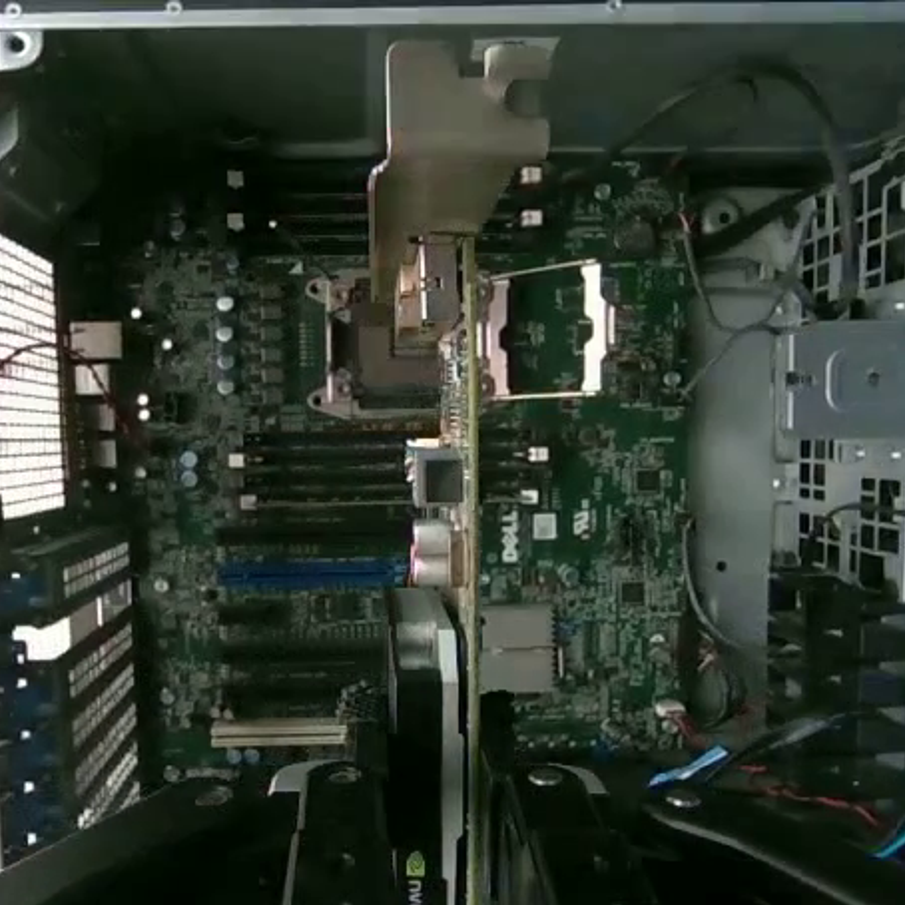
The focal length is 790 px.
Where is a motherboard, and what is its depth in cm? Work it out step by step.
Pixel: (278, 427)
Endpoints: (125, 473), (684, 436)
Size in pixels = sqrt((684 - 125)^2 + (473 - 436)^2) = 560 px
Actual size: about 28.7 cm
Depth = focal length * actual size / size in pixels = 790 * 28.7 / 560 = 40.5 cm
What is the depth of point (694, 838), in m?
0.094
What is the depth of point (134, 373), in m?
0.394
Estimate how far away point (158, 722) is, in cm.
41.0
